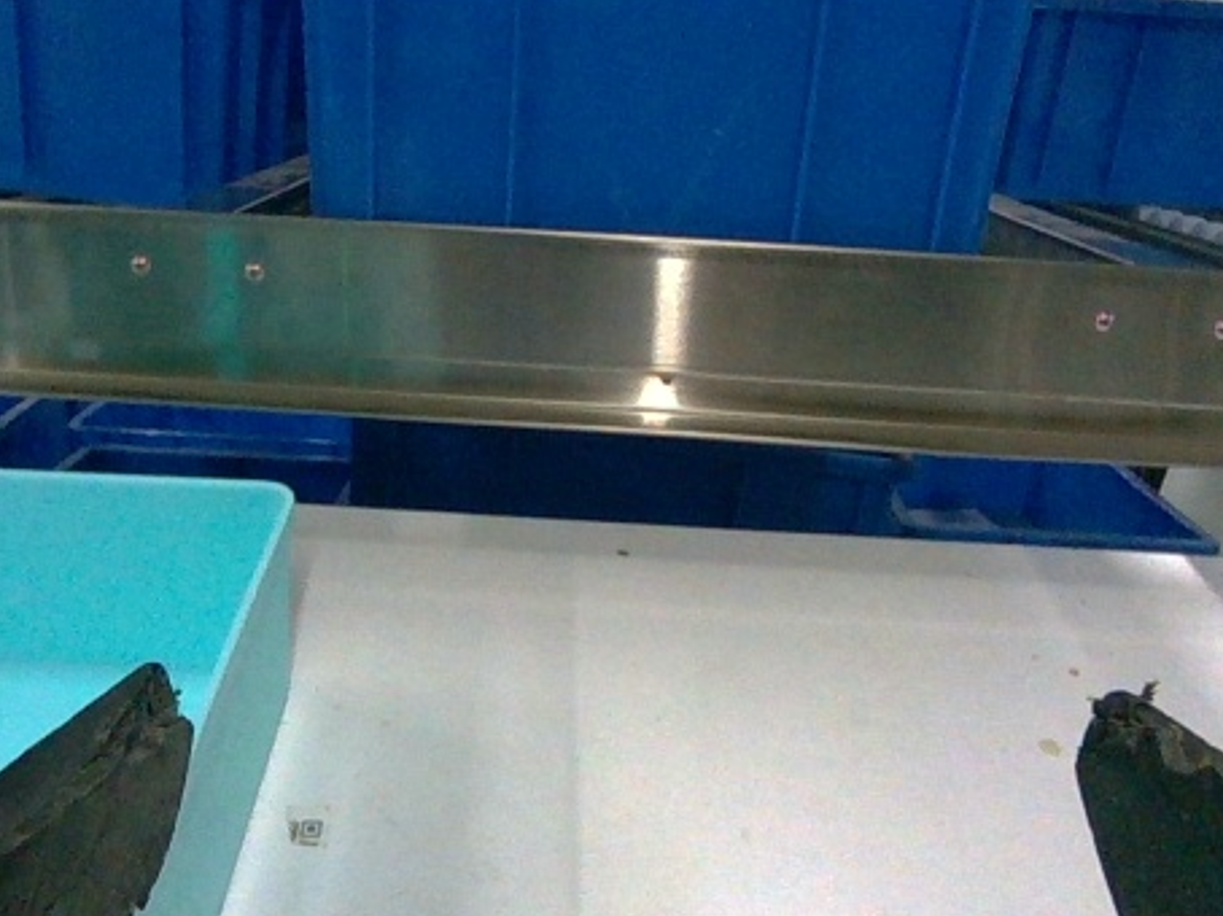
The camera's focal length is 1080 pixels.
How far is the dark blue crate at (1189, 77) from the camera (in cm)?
90.4
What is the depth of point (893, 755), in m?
0.471
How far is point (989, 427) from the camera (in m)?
0.547
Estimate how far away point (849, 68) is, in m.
0.497
